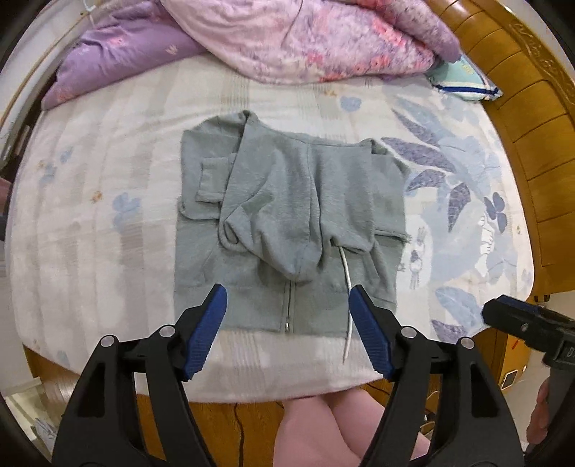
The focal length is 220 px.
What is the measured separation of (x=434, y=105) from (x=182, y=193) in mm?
791

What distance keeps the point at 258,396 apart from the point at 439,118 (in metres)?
0.900

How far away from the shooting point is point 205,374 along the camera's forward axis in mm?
320

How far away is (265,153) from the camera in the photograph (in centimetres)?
40.2

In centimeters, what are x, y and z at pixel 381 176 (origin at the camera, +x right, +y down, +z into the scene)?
(19.4, -11.0, 41.7)

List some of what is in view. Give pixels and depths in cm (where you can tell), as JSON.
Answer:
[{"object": "pink quilt", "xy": [306, 36]}, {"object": "white drawstring", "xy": [345, 267], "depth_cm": 38.4}, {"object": "grey zip hoodie", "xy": [288, 201], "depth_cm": 38.7}, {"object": "purple pillow", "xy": [119, 61]}, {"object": "small teal pillow", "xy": [464, 81]}]

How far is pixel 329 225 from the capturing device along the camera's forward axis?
38.2 centimetres

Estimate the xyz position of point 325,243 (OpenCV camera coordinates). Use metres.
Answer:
(0.060, 0.022, 0.360)

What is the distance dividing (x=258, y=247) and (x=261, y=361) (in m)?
0.209

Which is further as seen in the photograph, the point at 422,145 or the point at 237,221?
the point at 422,145

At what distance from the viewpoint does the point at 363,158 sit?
1.374 ft

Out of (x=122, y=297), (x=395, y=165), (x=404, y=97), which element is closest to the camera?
(x=122, y=297)

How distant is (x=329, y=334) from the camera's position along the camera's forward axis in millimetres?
361

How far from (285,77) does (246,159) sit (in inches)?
10.69

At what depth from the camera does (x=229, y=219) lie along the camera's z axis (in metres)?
0.362

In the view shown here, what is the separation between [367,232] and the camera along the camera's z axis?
39.1cm

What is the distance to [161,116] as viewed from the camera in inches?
16.11
